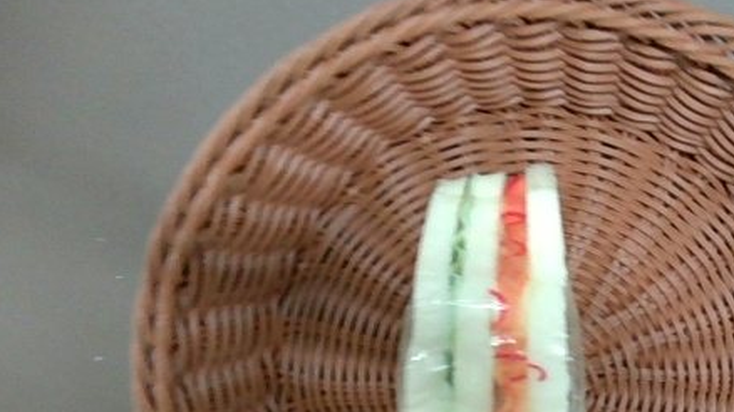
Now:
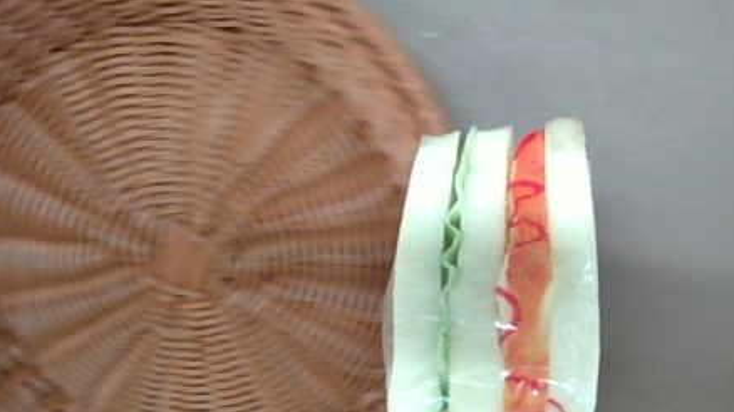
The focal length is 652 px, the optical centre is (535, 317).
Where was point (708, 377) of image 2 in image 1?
out of view
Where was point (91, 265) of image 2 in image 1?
hidden
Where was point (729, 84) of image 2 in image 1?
out of view
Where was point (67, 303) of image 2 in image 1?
[367, 379]
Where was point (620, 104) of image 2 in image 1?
out of view
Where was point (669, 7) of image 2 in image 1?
out of view
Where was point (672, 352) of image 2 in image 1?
out of view
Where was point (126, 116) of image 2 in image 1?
hidden
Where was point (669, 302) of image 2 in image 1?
out of view
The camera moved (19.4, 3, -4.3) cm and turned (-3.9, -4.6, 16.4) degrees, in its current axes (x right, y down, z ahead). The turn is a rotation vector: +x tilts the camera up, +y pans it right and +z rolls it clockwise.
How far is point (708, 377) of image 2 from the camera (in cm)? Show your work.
Same point in image 1: out of view, so can't triangulate
Estimated depth ≈ 35.0 cm
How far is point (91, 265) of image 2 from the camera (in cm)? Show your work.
Same point in image 1: hidden, so can't triangulate
Estimated depth ≈ 32.1 cm
